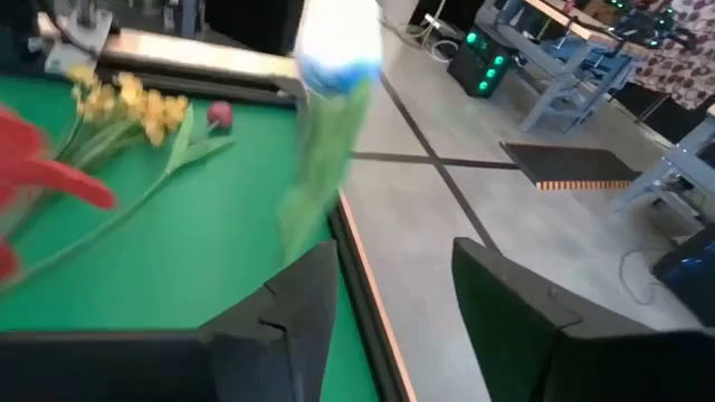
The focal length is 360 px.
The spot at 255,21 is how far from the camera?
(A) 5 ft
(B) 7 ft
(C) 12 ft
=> B
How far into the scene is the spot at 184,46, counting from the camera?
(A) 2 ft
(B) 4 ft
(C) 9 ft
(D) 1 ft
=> A
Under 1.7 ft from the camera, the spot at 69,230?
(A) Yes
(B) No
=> A
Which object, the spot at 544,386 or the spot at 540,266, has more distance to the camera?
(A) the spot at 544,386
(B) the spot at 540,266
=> B
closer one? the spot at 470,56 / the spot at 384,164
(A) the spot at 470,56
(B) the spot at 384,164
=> B
